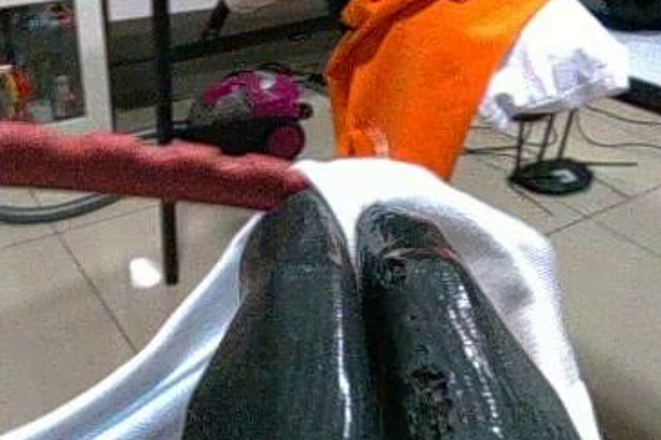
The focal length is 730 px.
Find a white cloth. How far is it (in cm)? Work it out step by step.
Position in the image: (565, 62)
Endpoints: (504, 128), (604, 28)
Size in the image = sqrt((604 - 504)^2 + (128 - 28)^2) = 141 px
Physical size: about 11.0 cm
Distance from the camera = focal length * physical size / size in the image = 730 * 11.0 / 141 = 57.0 cm
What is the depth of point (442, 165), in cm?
63.5
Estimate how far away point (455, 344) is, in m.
0.065
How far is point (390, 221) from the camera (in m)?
0.088
